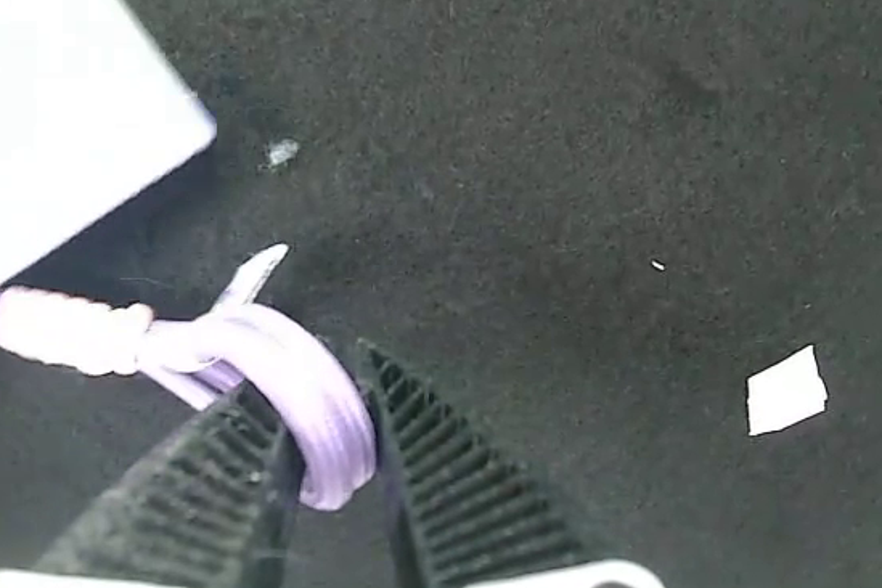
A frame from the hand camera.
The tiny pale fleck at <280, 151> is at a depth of 183 millimeters.
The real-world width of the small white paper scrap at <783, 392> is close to 24 millimeters.
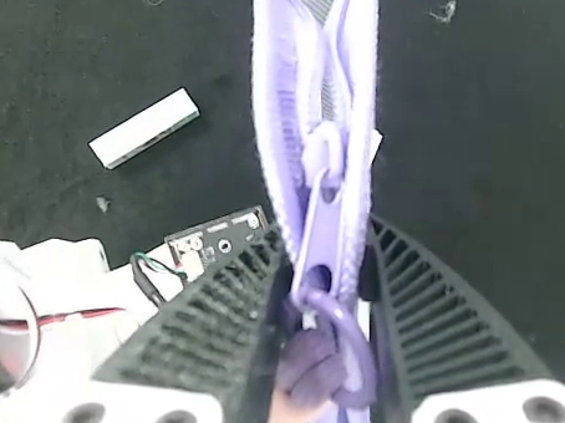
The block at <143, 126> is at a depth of 318 millimeters.
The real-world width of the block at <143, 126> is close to 20 millimeters.
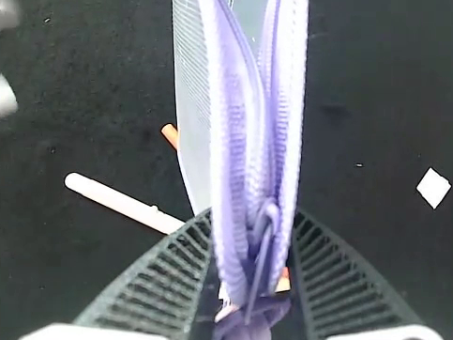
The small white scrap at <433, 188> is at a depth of 318 millimeters.
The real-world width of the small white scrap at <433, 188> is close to 20 millimeters.
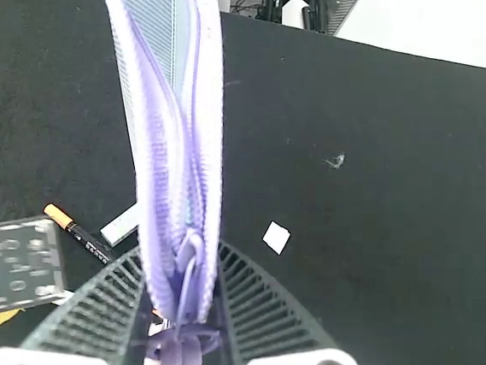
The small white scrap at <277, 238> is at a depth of 354 millimeters.
